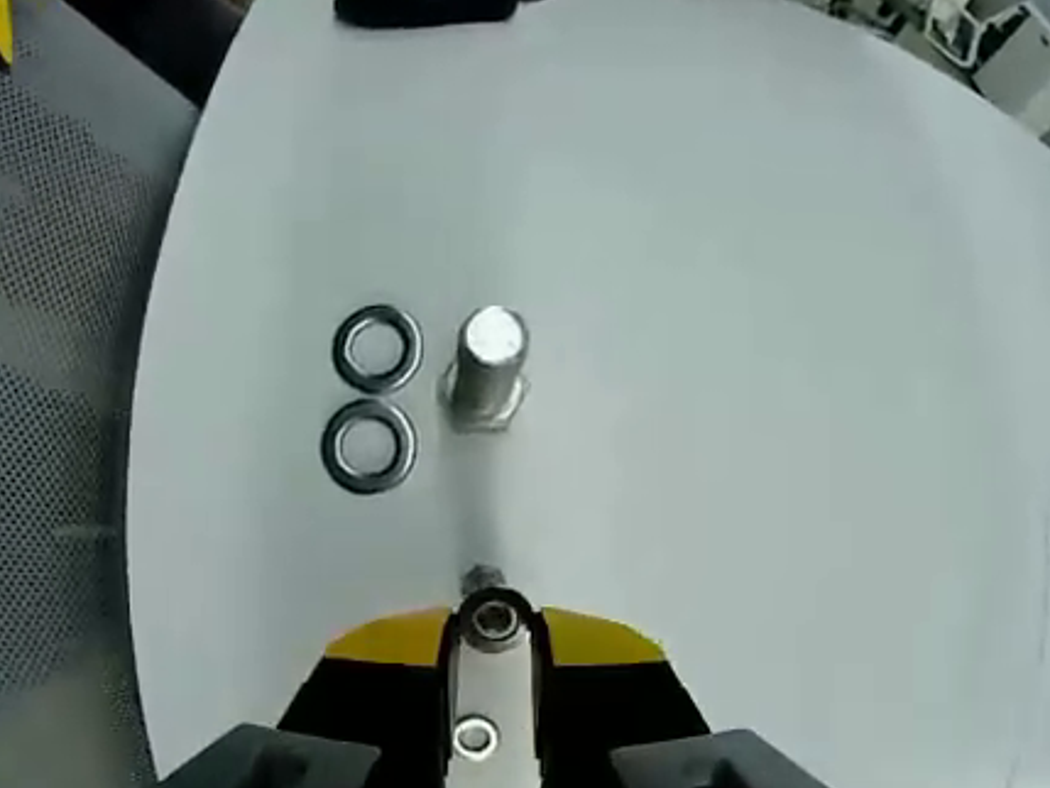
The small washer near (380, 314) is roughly 0.035 meters across.
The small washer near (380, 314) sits 0.205 meters from the camera.
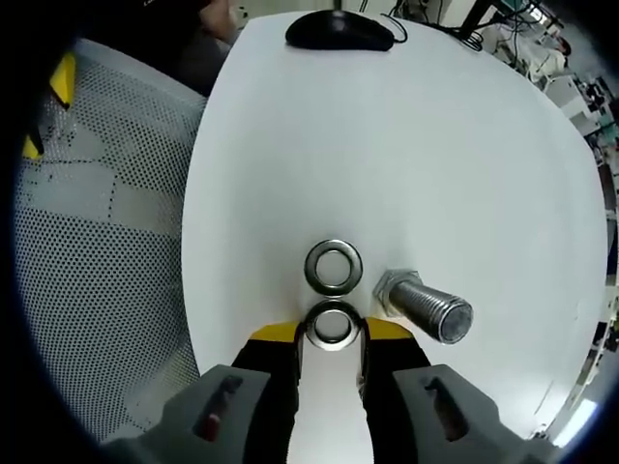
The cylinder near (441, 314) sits 0.061 meters from the camera.
